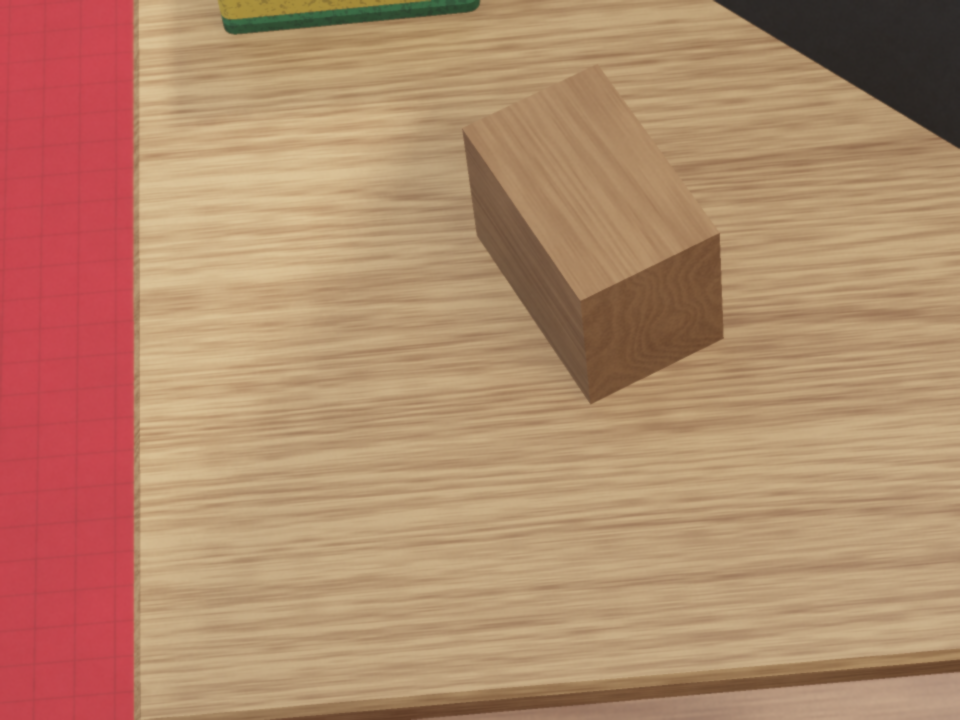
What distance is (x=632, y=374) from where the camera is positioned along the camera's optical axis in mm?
919

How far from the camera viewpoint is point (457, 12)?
0.994 meters

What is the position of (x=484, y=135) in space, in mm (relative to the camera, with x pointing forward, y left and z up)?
(911, -1, 58)

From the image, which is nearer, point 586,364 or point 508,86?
point 586,364

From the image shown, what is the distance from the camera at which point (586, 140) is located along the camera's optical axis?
0.908m

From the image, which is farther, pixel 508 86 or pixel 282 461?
pixel 508 86

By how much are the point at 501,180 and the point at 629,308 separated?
1.84 inches

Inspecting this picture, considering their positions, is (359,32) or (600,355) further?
(359,32)

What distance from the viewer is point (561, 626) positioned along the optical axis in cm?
88.4

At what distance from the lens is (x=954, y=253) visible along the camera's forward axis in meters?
0.937

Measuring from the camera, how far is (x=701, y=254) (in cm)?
89.2

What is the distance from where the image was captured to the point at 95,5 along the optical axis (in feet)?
6.325

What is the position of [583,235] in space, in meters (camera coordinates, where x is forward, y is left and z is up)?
(0.891, -0.026, 0.031)

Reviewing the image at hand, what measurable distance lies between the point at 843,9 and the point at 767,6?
3.2 centimetres

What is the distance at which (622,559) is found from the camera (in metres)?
0.894

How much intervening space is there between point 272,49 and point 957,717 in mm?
489

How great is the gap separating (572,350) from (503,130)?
0.059 metres

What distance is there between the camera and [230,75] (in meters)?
0.990

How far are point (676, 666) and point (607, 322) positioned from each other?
89mm

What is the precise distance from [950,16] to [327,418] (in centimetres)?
19.2

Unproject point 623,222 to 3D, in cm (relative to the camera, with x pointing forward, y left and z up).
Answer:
(89.3, -3.6, 3.5)
